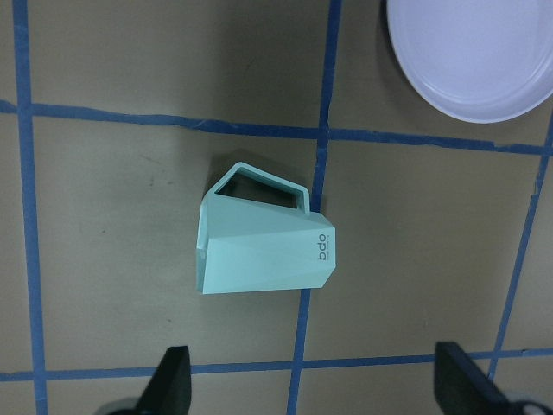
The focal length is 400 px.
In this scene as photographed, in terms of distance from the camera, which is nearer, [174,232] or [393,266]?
[174,232]

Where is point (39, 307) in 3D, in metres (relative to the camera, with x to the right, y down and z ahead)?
(-0.207, 0.085, 0.346)

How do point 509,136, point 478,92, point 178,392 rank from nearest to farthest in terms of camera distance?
point 178,392, point 478,92, point 509,136

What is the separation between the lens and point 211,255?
0.29 meters

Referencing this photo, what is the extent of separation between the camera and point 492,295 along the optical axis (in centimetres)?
44.4

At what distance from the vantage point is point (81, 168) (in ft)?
1.06

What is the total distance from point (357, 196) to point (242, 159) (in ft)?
0.38

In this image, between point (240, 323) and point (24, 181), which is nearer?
point (24, 181)

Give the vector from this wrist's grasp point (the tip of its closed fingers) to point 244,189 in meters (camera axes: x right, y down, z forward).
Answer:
(-0.043, -0.075, 0.196)

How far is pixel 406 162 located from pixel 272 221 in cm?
15.4

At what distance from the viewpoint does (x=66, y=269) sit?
1.123 feet

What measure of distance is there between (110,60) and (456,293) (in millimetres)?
403

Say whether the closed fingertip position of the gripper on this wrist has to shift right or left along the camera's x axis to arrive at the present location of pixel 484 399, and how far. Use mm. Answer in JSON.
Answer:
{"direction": "right", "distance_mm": 44}

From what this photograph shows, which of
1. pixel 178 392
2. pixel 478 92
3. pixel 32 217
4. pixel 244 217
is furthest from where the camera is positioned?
pixel 478 92

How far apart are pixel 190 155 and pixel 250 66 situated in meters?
0.09

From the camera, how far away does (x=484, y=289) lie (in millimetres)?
440

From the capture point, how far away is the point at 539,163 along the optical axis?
0.41 m

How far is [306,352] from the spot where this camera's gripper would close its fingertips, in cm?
27.0

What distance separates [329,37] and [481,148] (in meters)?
0.19

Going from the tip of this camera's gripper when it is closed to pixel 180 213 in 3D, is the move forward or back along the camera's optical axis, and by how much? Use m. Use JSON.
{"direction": "forward", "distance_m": 0.190}

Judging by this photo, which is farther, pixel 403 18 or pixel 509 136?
pixel 509 136

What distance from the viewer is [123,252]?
1.143 ft

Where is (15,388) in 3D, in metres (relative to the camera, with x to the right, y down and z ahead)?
(-0.239, 0.162, 0.360)

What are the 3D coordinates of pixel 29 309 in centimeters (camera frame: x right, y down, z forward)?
(-21.5, 8.7, 34.4)

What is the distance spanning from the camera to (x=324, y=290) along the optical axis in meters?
0.40

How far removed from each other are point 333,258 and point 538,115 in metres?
0.26

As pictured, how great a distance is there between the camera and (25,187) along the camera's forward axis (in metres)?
0.32
